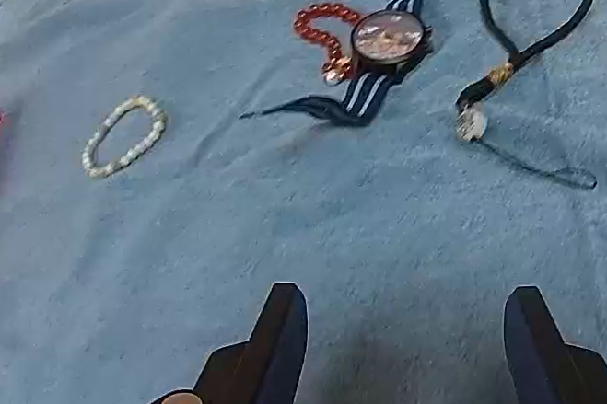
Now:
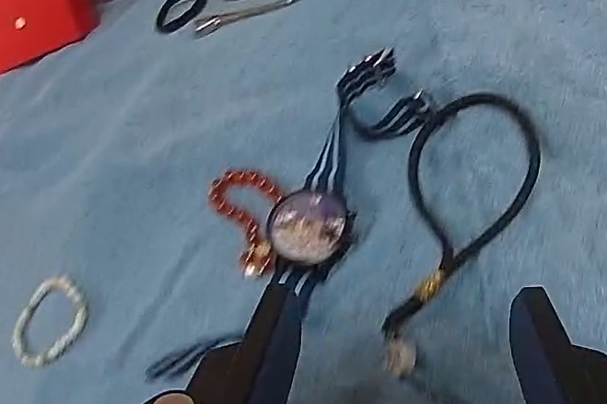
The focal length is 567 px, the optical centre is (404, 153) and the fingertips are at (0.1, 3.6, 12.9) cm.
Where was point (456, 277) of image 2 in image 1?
[522, 71]
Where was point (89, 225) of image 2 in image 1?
[174, 53]
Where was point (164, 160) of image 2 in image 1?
out of view
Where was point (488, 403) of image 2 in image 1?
[553, 161]
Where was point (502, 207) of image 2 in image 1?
[562, 21]
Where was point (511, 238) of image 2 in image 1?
[570, 45]
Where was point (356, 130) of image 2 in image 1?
out of view
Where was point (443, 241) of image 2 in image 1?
[510, 47]
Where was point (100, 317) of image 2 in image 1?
[179, 126]
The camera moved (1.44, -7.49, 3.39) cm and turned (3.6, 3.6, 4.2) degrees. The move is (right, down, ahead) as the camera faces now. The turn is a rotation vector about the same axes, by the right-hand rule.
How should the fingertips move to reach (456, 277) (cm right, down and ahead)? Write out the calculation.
Match in image 1: (522, 71)
Lens distortion: small
Without the rotation = (522, 71) rotated by (-3.6, -3.6, -4.2) degrees = (480, 101)
Parallax in y = 101 - 277 = -176 px
Pixels from centre = 101 - 153 = -52 px
Depth = (focal length * move down - pixels from centre * move ahead) / parallax = (567 * (-7.49) - (-52) * 3.39) / (-176) = (-4246.83 - (-176.28)) / (-176) = -4070.55 / (-176) = 23.1 cm
Right of the camera ~ 2.2 cm
Down from the camera ~ 5.2 cm
From the fingertips = (right, down, depth) - fingertips = (2.2, 5.2, 23.1) - (0.1, 3.6, 12.9) = (2.1, 1.6, 10.2) cm
Between the fingers? no
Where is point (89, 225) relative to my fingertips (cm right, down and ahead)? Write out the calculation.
Match in image 1: (174, 53)
Lens distortion: too large to triangulate
Depth ~ 30.7 cm
Right of the camera ~ -19.2 cm
Down from the camera ~ 4.4 cm
From the fingertips = (right, down, depth) - fingertips = (-19.2, 4.4, 30.7) - (0.1, 3.6, 12.9) = (-19.3, 0.8, 17.8) cm
Between the fingers? no
